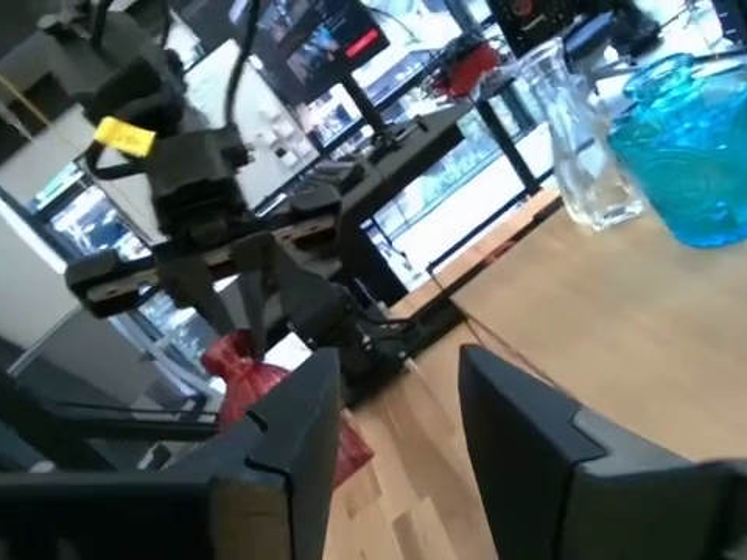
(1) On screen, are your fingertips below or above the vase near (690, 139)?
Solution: Below.
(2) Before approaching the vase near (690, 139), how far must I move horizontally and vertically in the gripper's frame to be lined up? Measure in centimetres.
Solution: Right 15.3 centimetres; up 3.5 centimetres.
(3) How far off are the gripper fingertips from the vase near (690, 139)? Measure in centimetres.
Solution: Approximately 22.2 centimetres.
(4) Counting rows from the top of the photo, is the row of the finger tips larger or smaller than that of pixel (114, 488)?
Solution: Smaller.
